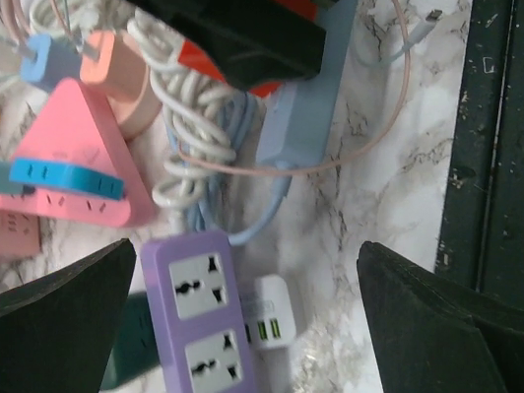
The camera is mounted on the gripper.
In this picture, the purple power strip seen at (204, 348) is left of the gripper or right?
Left.
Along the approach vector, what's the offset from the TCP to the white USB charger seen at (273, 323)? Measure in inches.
Around 1.1 in.
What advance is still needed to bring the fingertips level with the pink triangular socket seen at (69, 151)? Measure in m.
Around 0.153 m.
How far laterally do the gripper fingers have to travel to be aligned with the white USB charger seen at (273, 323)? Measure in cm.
Right by 1.3 cm.
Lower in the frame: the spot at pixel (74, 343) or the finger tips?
The spot at pixel (74, 343).
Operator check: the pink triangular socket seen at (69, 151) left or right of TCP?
Left.
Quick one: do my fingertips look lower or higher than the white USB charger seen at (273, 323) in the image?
Higher.
